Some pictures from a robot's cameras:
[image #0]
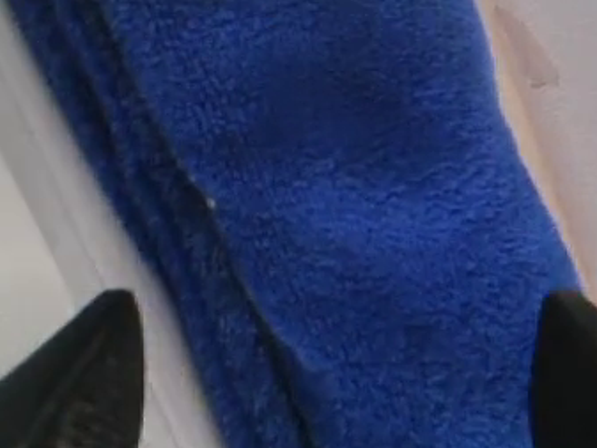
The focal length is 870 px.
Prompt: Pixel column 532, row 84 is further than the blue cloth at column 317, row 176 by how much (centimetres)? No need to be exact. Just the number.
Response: 7

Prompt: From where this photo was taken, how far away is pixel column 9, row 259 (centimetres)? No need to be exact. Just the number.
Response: 14

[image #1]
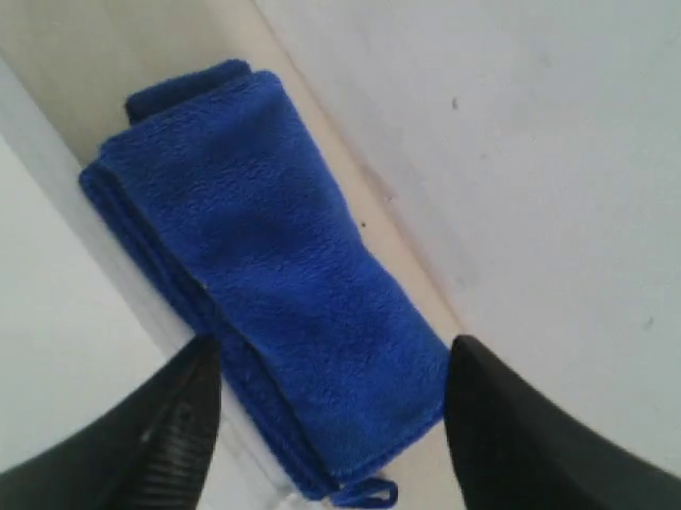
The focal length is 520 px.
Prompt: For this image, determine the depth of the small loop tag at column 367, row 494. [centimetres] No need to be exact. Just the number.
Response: 21

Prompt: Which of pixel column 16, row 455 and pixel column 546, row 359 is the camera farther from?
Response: pixel column 546, row 359

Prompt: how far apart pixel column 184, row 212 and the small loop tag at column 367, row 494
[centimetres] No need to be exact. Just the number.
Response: 13

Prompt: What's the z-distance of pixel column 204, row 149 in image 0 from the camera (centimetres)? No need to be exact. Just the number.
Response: 13

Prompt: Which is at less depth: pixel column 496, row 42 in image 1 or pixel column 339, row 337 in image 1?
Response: pixel column 496, row 42 in image 1

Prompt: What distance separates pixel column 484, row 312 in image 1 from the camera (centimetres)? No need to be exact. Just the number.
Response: 23

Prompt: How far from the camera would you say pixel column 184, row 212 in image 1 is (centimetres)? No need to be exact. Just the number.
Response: 17

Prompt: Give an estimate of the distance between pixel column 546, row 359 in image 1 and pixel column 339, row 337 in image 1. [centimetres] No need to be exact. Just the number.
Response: 10

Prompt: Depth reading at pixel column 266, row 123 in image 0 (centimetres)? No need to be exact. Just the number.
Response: 13

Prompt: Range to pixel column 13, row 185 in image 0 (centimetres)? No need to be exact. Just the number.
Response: 14

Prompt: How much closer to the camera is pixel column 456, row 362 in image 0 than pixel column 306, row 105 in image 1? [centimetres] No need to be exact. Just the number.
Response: 9

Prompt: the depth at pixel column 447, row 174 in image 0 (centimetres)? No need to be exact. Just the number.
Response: 14

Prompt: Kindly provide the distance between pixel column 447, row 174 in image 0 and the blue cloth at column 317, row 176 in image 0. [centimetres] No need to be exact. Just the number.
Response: 2

